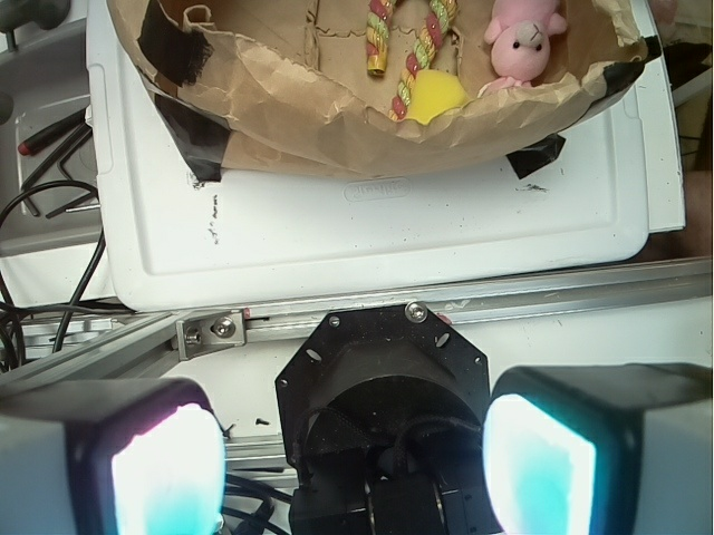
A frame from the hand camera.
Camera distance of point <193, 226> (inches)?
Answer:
10.9 inches
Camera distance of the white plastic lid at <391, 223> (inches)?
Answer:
10.8 inches
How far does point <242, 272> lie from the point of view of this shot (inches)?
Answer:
10.9 inches
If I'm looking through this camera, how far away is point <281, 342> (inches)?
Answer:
10.9 inches
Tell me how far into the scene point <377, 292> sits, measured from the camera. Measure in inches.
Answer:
10.8 inches
